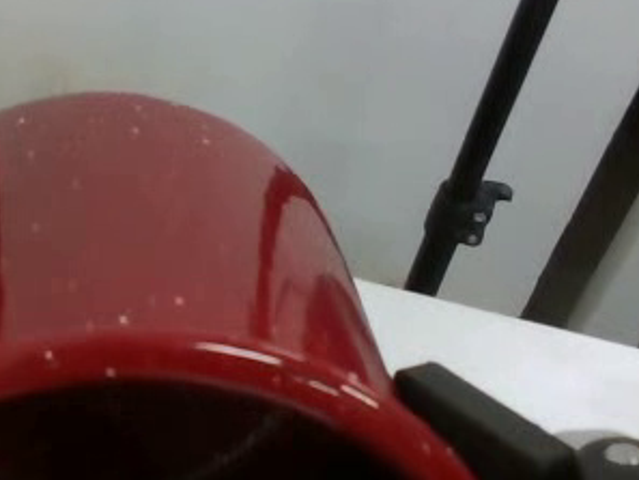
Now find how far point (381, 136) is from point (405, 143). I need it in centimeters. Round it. 2
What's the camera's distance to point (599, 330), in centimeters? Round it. 120
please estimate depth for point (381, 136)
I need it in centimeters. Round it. 112
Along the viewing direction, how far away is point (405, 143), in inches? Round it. 44
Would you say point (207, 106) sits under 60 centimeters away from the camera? No.
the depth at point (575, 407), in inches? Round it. 24
